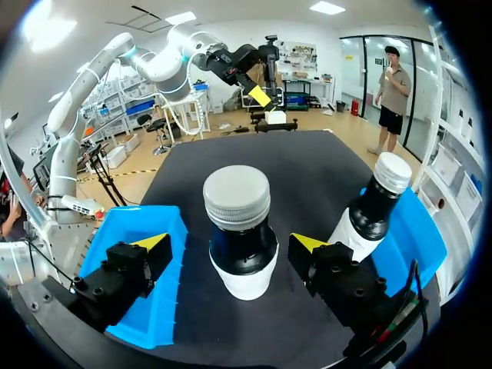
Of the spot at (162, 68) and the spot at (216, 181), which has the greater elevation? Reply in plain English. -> It's the spot at (162, 68).
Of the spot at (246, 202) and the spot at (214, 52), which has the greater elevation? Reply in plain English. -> It's the spot at (214, 52).
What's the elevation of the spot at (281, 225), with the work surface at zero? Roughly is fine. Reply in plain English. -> Its height is 0 cm.
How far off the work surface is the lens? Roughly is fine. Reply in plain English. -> It's 25 cm up.
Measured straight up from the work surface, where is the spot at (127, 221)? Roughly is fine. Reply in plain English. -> It's 4 cm up.
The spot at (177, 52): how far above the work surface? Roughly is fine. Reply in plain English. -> Its height is 34 cm.
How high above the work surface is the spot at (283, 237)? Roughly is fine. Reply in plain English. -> Its height is 0 cm.
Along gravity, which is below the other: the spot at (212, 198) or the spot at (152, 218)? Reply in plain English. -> The spot at (152, 218) is lower.
